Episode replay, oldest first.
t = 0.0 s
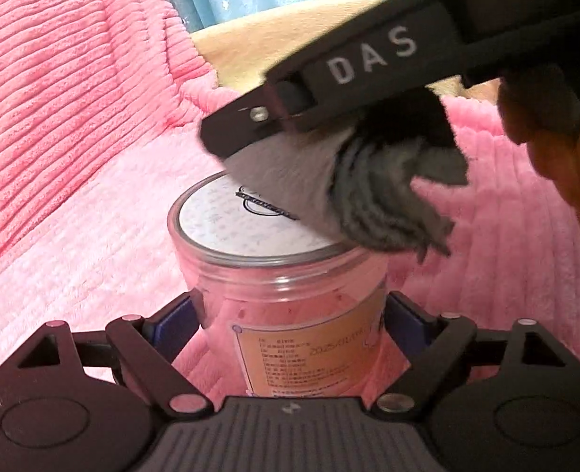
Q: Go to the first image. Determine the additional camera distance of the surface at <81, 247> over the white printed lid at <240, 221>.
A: Approximately 18.5 cm.
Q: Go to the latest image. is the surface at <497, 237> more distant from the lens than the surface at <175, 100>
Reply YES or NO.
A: NO.
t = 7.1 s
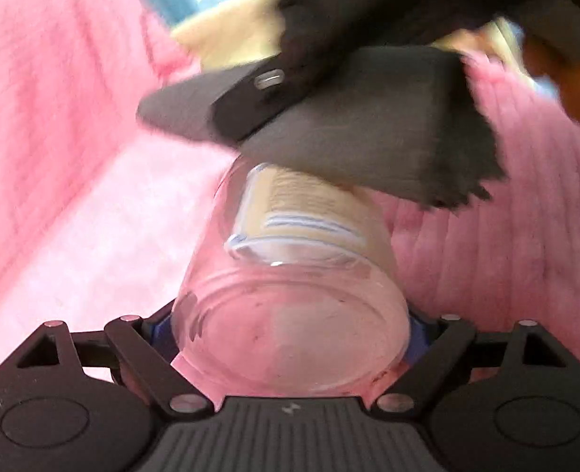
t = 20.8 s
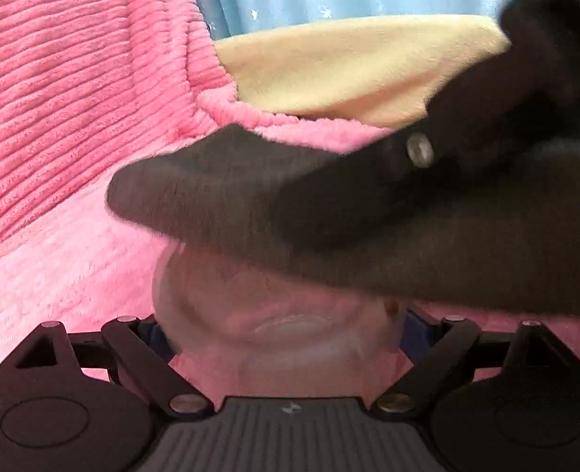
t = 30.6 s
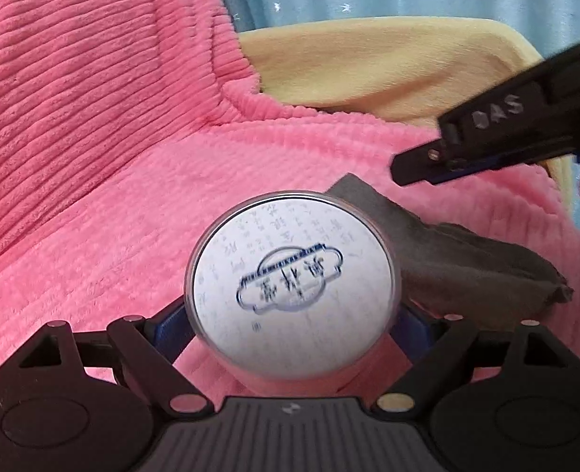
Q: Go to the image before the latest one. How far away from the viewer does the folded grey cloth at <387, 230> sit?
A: Approximately 8.6 cm.
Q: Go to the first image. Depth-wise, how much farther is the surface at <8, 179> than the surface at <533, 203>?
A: Approximately 10.6 cm.
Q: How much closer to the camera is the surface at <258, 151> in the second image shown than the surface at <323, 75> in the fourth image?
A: 36.8 cm.
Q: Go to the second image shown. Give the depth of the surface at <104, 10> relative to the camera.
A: Approximately 42.2 cm.
